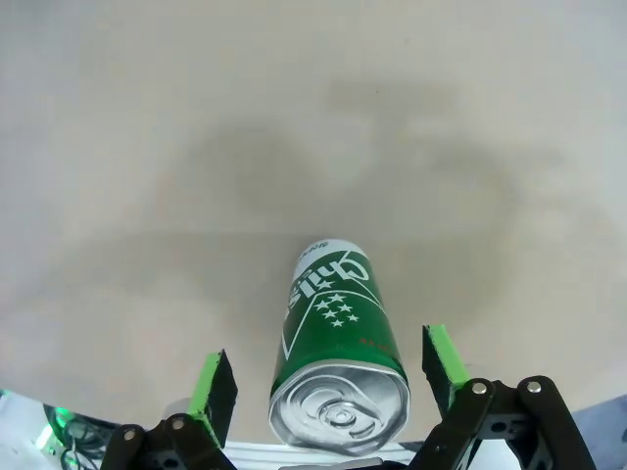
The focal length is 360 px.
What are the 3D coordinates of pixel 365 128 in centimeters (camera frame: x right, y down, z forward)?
(3.6, -7.1, 21.4)

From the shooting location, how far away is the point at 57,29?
174mm

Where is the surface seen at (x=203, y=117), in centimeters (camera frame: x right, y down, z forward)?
(-6.5, -7.7, 20.4)

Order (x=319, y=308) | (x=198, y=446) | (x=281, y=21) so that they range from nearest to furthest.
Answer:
1. (x=198, y=446)
2. (x=319, y=308)
3. (x=281, y=21)

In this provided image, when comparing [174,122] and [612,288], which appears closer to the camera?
[174,122]

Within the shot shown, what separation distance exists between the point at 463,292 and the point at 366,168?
121 mm

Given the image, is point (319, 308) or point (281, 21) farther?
point (281, 21)

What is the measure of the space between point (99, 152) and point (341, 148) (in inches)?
6.27

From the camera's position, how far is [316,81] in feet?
0.668

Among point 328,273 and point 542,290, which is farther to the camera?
point 542,290

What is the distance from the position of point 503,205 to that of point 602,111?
14.3 centimetres

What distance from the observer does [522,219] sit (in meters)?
0.239

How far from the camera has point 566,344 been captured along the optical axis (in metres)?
0.279

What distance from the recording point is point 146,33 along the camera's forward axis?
185 mm

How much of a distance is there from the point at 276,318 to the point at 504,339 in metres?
0.195

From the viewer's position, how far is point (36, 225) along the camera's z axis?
0.691 ft

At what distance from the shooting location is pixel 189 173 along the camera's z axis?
212 mm

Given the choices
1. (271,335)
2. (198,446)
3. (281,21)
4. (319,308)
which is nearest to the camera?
(198,446)

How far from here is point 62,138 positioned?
197 millimetres

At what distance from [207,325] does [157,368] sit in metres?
0.061

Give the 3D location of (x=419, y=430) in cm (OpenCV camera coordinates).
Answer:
(10.3, 17.4, 28.8)

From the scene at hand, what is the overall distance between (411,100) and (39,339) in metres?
0.345

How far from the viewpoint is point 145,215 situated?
0.217 metres
